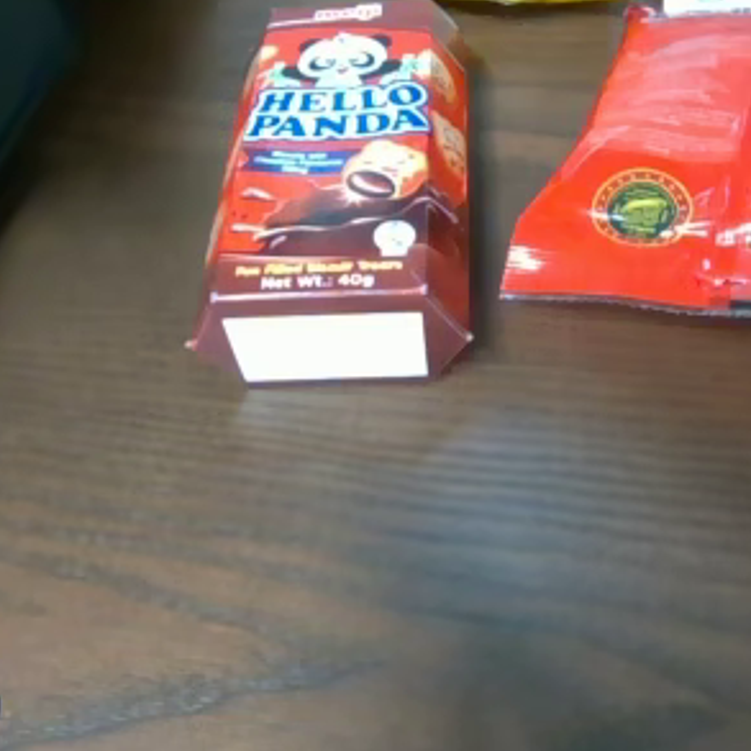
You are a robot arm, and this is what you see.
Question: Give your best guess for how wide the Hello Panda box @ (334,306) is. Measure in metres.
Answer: 0.071m

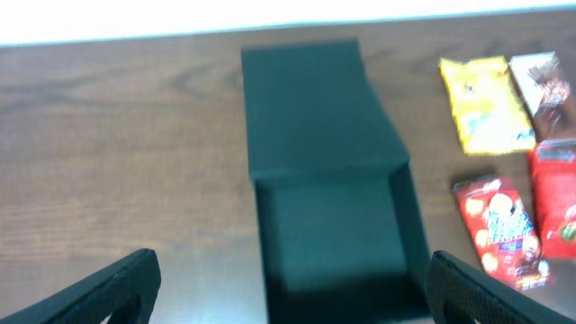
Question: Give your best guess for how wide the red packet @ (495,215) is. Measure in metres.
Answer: 0.075m

